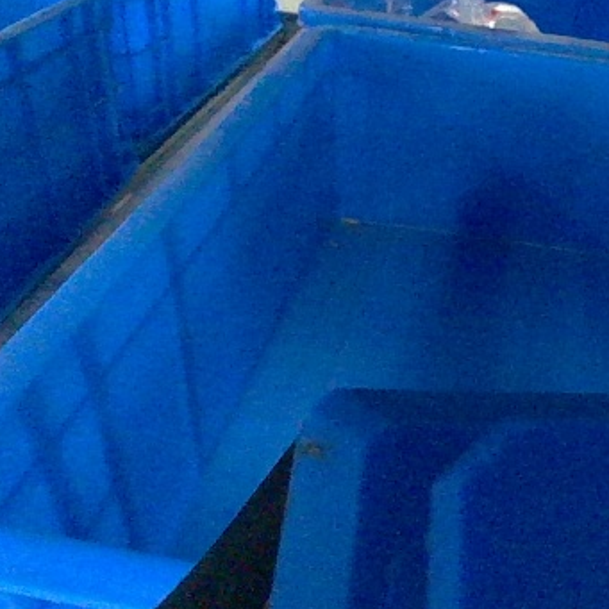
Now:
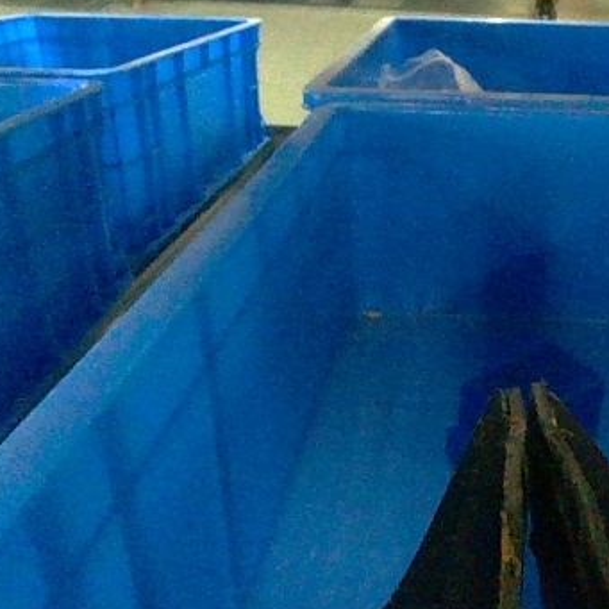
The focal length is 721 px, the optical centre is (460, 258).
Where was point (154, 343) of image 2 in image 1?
[125, 270]
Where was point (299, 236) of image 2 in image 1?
[275, 159]
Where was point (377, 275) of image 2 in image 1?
[358, 187]
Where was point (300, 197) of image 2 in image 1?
[279, 124]
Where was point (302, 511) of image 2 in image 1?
[264, 394]
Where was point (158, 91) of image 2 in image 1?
out of view
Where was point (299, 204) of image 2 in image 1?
[277, 130]
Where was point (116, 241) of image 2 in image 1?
[124, 130]
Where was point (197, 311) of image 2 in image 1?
[166, 240]
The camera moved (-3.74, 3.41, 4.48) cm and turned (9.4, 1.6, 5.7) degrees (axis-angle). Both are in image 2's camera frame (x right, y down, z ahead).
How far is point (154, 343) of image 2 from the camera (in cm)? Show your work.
Same point in image 1: (125, 270)
Lens distortion: small
Corrected for the turn = (125, 270) rotated by (-9.4, -1.6, -5.7) degrees = (102, 426)
Disparity in y = 426 - 343 = 83 px
Pixels from centre = 426 - 258 = 168 px
Depth = (focal length * move down - pixels from centre * move ahead) / disparity = (721 * 3.41 - 168 * 4.48) / 83 = (2458.61 - 752.64) / 83 = 1705.97 / 83 = 20.6 cm
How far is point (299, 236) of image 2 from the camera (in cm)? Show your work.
Same point in image 1: (275, 159)
Lens distortion: small
Corrected for the turn = (275, 159) rotated by (-9.4, -1.6, -5.7) degrees = (252, 297)
Disparity in y = 297 - 236 = 61 px
Pixels from centre = 297 - 258 = 39 px
Depth = (focal length * move down - pixels from centre * move ahead) / disparity = (721 * 3.41 - 39 * 4.48) / 61 = (2458.61 - 174.72) / 61 = 2283.89 / 61 = 37.4 cm
